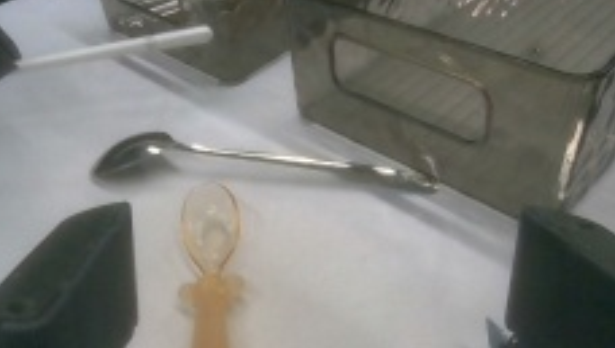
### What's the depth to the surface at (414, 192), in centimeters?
The camera is 28.1 cm from the surface at (414, 192).

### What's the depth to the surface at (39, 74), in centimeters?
The camera is 40.1 cm from the surface at (39, 74).

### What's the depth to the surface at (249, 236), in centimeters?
The camera is 26.8 cm from the surface at (249, 236).

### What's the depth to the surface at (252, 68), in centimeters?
The camera is 36.9 cm from the surface at (252, 68).

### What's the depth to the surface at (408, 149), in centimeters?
The camera is 28.3 cm from the surface at (408, 149).

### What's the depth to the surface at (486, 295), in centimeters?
The camera is 23.3 cm from the surface at (486, 295).

